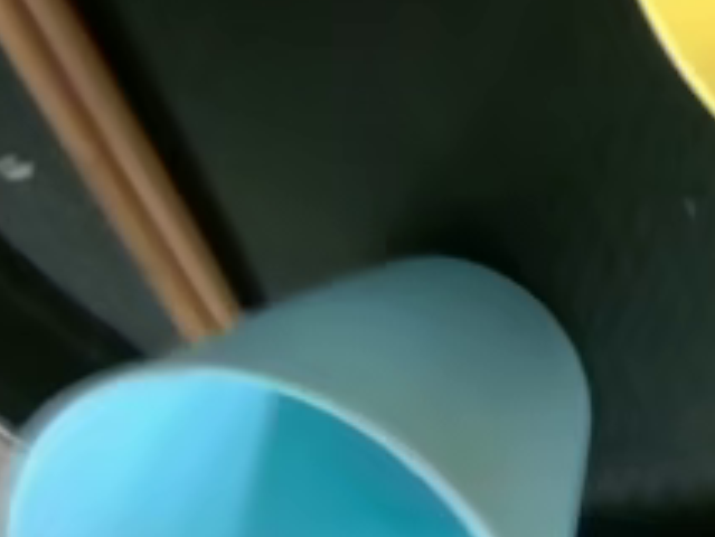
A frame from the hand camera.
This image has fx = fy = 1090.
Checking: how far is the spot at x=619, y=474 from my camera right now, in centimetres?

21.1

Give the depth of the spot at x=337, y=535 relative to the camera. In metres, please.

0.196

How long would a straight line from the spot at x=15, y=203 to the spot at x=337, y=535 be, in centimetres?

10.5

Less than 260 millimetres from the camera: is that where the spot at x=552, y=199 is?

Yes.

